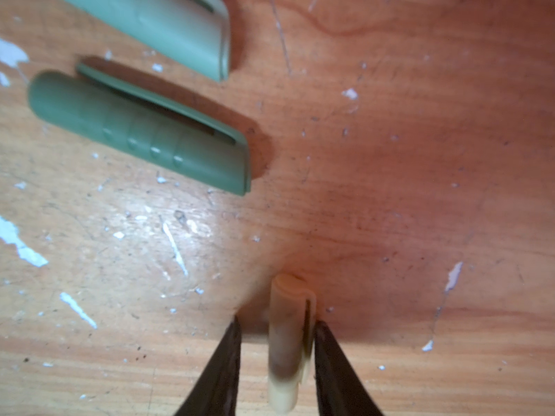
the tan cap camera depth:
88 millimetres
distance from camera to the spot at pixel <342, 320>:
96 millimetres
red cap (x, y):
Red cap not visible
